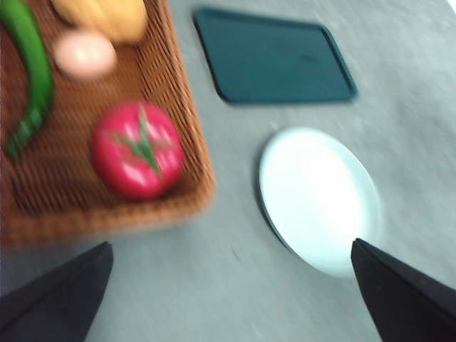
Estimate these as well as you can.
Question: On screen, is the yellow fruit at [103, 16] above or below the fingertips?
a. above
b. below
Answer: a

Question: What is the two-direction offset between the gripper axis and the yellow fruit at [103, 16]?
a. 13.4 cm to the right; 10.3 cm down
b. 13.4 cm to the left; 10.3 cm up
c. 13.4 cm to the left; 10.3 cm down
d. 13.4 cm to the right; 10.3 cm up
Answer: b

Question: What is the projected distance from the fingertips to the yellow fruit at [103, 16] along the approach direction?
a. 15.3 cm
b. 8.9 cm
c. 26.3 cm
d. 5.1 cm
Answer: c

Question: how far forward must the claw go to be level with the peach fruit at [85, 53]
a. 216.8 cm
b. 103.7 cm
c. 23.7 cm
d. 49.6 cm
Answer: c

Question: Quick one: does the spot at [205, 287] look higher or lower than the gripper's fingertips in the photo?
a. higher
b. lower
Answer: b

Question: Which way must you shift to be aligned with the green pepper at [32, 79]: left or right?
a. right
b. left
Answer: b

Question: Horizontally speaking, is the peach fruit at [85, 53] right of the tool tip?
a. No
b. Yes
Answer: a

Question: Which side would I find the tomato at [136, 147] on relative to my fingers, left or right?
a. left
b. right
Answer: a

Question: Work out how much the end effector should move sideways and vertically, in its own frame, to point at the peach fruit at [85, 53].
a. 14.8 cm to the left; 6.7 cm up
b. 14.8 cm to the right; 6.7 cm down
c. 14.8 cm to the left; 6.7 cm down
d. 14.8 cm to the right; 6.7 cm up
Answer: a

